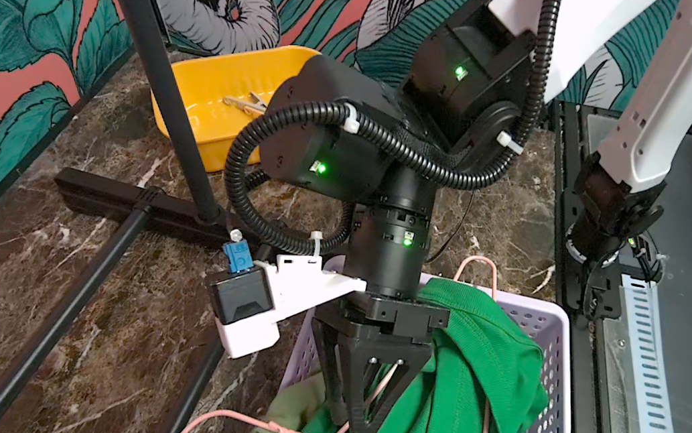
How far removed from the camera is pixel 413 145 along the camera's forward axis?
25.1 cm

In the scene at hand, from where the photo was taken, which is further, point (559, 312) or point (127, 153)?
point (127, 153)

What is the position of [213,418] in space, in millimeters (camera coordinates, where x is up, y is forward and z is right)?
(-190, 463, -127)

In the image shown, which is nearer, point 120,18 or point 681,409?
point 681,409

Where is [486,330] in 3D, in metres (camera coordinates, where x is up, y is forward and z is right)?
(-0.093, 0.369, 0.123)

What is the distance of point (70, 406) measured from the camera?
480mm

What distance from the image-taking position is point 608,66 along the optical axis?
703mm

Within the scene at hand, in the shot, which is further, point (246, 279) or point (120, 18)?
point (120, 18)

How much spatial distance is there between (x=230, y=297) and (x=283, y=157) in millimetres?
80

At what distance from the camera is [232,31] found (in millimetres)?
895

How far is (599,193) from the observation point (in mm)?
475

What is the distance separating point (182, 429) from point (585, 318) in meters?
0.453

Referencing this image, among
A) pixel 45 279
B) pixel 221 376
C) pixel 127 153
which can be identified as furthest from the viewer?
pixel 127 153

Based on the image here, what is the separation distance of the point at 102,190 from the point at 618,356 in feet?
2.102

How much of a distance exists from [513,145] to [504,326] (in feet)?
0.574

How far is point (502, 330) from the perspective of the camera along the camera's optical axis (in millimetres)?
369

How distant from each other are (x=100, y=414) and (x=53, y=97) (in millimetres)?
484

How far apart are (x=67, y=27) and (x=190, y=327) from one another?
1.647 feet

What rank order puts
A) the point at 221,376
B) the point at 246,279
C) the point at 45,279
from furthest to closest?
1. the point at 45,279
2. the point at 221,376
3. the point at 246,279

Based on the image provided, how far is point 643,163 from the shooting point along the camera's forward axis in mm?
416

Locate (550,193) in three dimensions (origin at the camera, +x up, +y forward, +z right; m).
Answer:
(0.033, 0.638, 0.307)

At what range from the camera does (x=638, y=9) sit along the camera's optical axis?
10.08 inches

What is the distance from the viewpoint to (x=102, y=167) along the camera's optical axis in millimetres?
685
